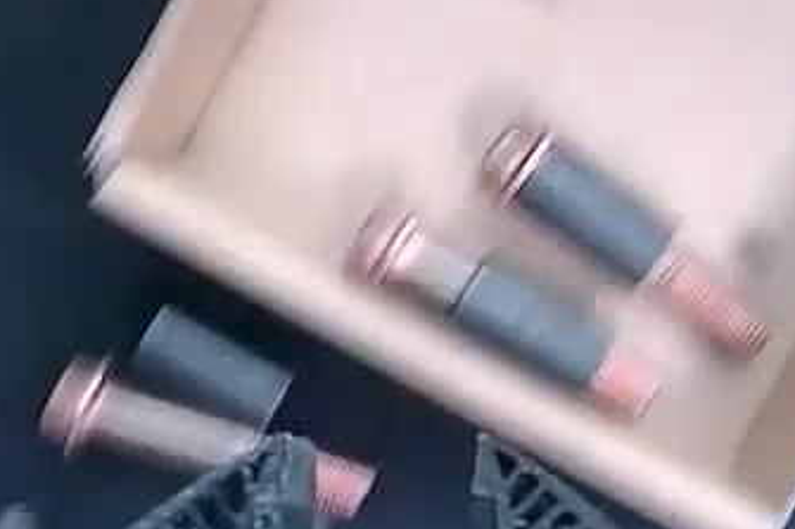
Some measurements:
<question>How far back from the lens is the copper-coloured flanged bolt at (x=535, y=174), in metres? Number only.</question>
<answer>0.246</answer>
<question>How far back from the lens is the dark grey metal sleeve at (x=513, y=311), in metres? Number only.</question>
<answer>0.243</answer>
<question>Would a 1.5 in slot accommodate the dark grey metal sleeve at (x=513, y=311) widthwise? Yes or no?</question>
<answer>Yes</answer>
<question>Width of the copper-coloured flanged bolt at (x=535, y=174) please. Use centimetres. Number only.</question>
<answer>1.6</answer>
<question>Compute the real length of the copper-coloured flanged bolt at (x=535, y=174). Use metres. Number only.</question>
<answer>0.078</answer>
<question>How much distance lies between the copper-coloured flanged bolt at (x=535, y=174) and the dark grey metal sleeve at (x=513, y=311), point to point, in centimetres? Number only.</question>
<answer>3.2</answer>
